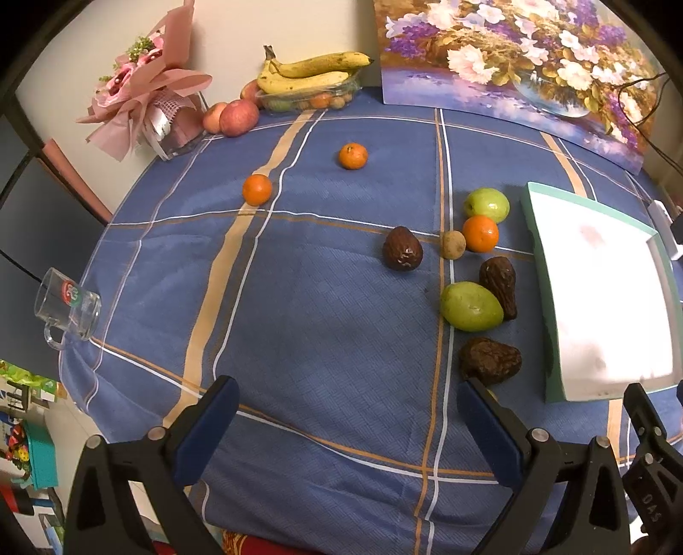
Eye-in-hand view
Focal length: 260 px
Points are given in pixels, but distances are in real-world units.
| distance the spot at pixel (x=536, y=430) to the spot at pixel (x=174, y=167) | 60.6cm. |
| depth order the spot at pixel (x=343, y=94) vs the spot at pixel (x=536, y=430) - farther | The spot at pixel (x=343, y=94). |
| farther one between the spot at pixel (x=174, y=167) and the spot at pixel (x=316, y=504) | The spot at pixel (x=174, y=167). |
| Euclidean distance the spot at pixel (x=316, y=504) to the spot at pixel (x=353, y=100) | 56.9cm. |
| camera depth of the spot at pixel (x=439, y=90) | 31.1cm. |
| far object the spot at pixel (x=353, y=100) vs the spot at pixel (x=384, y=381) | The spot at pixel (x=353, y=100). |
